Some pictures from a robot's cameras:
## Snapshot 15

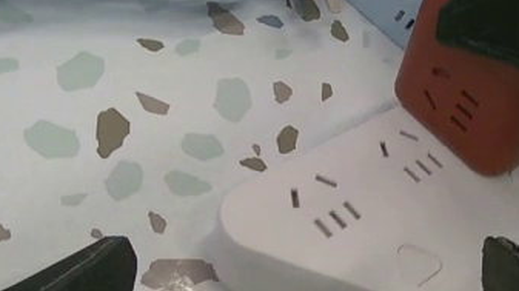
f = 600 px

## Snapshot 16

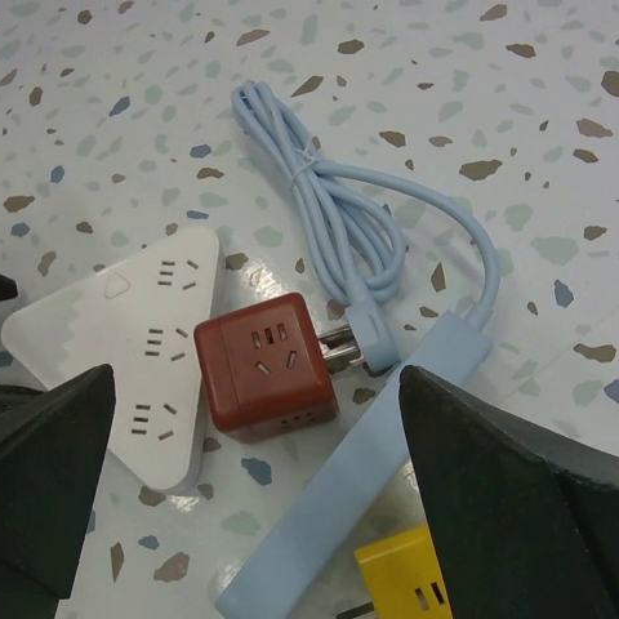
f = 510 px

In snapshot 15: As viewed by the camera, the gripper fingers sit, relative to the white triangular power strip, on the left.
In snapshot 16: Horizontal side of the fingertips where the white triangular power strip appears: left
